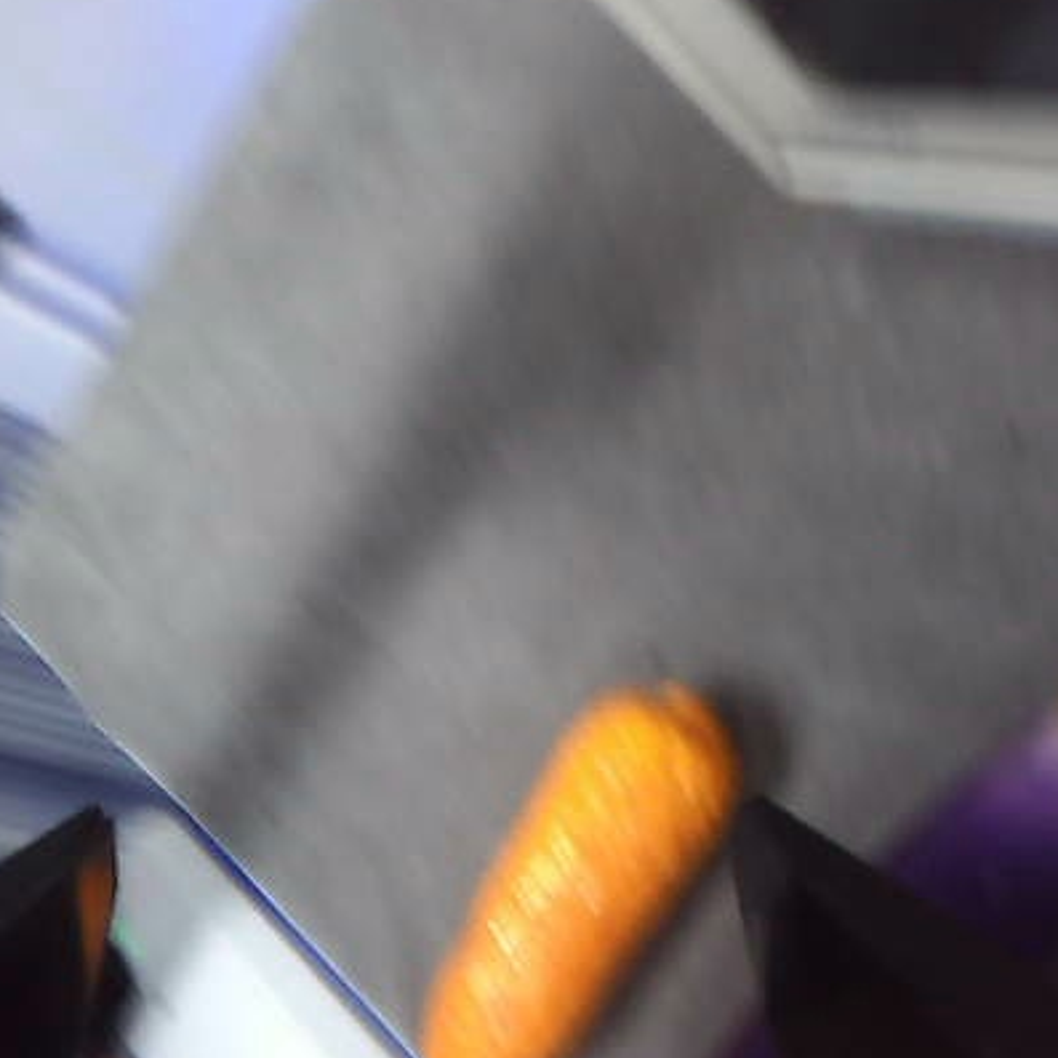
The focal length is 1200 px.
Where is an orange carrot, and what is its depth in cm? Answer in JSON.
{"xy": [576, 891], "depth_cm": 32.8}
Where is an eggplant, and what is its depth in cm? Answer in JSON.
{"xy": [1056, 782], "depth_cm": 28.7}
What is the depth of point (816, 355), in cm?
37.9
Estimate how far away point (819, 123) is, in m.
0.348
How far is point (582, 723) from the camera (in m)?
0.392
